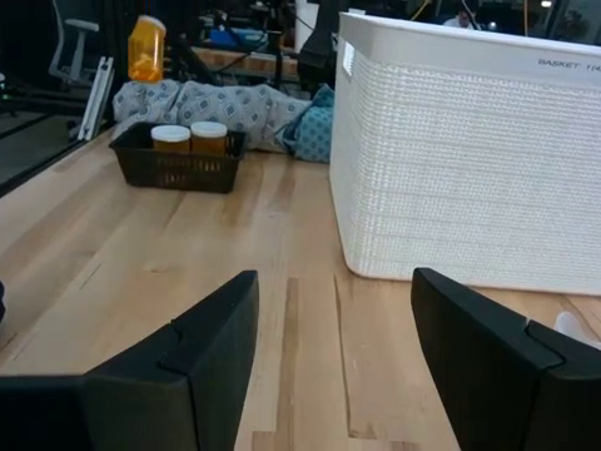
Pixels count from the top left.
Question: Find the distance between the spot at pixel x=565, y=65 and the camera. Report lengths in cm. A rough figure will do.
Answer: Close to 28 cm.

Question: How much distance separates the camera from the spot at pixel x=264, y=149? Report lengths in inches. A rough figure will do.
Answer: Looks like 26 in.

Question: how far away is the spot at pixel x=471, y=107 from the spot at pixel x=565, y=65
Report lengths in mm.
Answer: About 67 mm, straight-line.

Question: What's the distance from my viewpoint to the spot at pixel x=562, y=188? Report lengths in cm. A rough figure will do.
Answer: 33 cm or so.

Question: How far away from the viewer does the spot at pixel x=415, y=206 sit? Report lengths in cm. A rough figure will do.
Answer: Roughly 34 cm from the viewpoint.

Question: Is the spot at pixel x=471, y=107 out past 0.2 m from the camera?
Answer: yes

